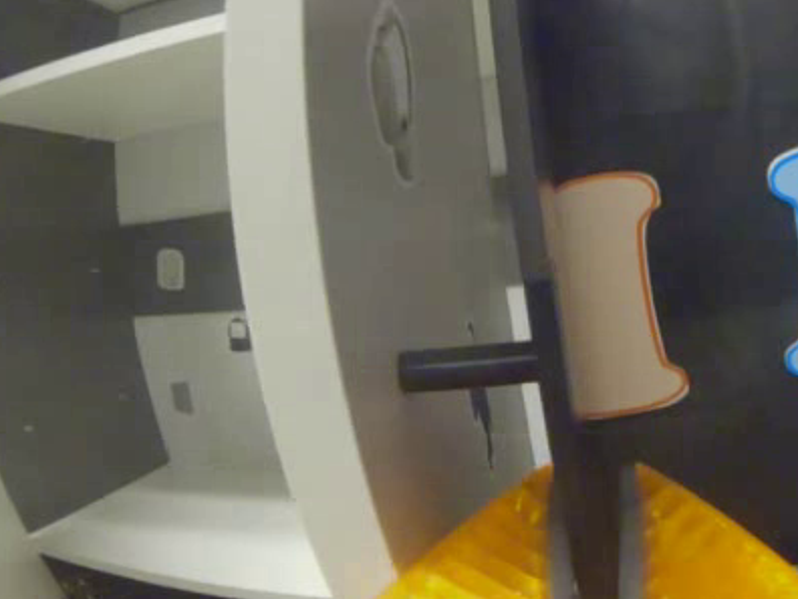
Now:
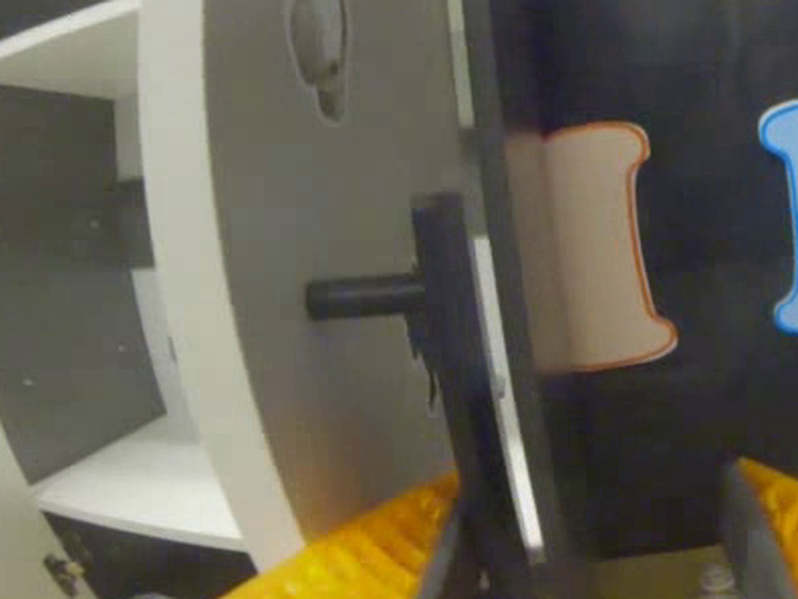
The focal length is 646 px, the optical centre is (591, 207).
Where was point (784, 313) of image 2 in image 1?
[795, 357]
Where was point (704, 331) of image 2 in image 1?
[716, 377]
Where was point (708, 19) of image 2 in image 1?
[715, 65]
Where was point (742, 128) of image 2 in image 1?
[751, 175]
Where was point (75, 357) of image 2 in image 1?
[77, 405]
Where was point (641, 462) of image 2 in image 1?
hidden
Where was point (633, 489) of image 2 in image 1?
hidden
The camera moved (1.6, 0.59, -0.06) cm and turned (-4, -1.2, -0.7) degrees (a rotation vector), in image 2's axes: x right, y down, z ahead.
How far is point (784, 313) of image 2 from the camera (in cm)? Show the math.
Match in image 1: (795, 357)
Lens distortion: too large to triangulate
Depth ≈ 43.2 cm
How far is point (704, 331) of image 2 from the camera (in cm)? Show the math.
Match in image 1: (716, 377)
Lens distortion: too large to triangulate
Depth ≈ 44.1 cm
